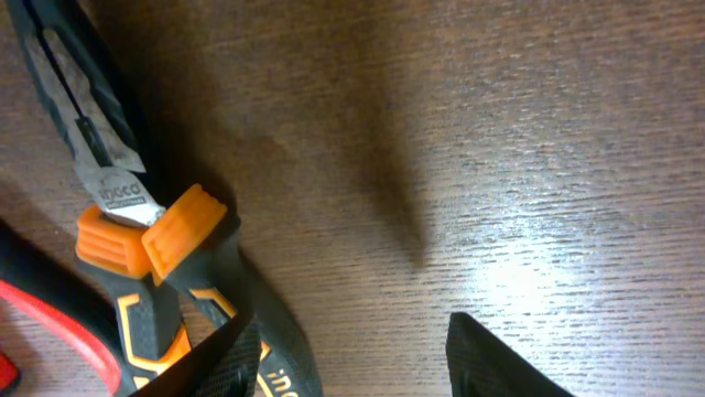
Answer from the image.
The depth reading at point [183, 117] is 4 inches.
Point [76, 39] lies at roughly 3 inches from the camera.
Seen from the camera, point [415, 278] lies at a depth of 4 inches.
